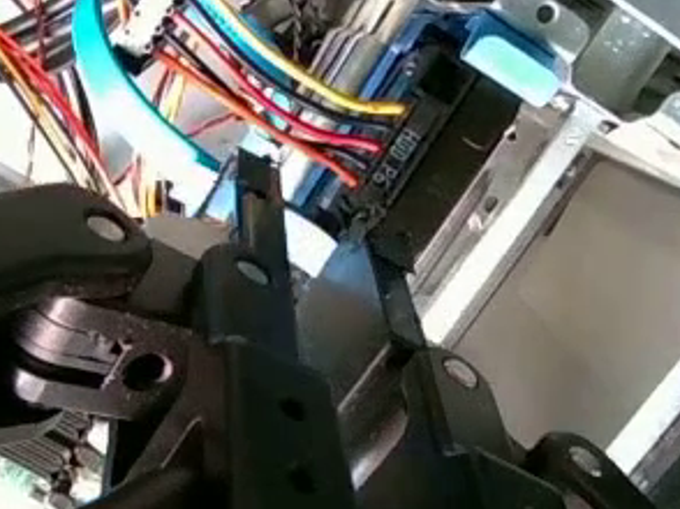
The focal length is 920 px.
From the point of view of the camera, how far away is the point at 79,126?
9.95 inches

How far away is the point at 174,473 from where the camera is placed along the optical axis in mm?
85

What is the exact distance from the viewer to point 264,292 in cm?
11.3

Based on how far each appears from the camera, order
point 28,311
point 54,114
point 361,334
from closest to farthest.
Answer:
point 28,311 < point 361,334 < point 54,114

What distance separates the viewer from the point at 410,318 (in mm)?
135

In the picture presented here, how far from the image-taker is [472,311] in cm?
33.9

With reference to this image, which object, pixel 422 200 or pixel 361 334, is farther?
pixel 422 200

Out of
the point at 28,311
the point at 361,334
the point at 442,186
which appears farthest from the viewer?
the point at 442,186

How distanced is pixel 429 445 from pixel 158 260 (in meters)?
0.040

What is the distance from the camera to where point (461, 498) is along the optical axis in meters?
0.097

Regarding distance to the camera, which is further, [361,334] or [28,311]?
[361,334]

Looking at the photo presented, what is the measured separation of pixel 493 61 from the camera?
16.0 centimetres

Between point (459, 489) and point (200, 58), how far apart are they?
94 mm

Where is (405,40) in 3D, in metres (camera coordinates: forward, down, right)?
(0.177, -0.040, 0.012)

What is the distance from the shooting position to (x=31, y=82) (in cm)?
24.0

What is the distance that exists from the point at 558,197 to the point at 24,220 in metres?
0.253

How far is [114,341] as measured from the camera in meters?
0.106

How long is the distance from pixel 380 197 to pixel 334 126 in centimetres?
1.6

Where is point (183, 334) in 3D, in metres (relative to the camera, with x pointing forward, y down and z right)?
(0.109, 0.010, -0.019)

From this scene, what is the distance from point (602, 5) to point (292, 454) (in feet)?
0.388

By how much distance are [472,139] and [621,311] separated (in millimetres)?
91

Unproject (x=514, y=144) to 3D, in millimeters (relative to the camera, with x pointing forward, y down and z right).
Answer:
(180, -21, 33)
